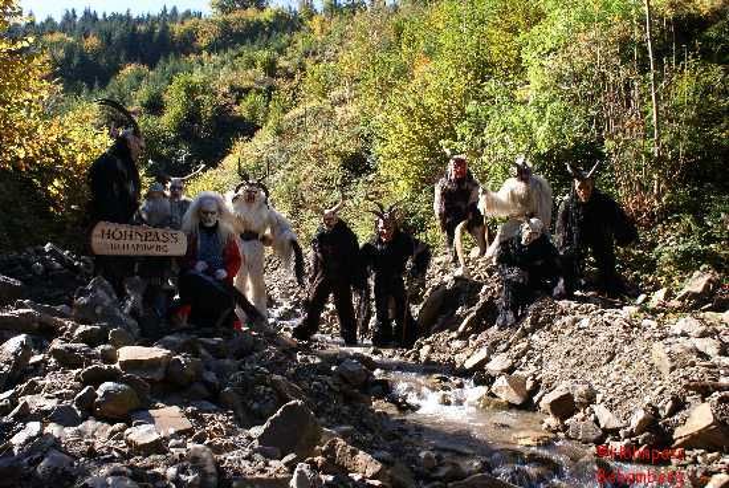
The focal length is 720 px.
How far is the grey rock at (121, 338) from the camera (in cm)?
482.0
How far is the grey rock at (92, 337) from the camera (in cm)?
482.8
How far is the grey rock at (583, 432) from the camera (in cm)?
575.0
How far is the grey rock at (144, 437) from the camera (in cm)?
359.4
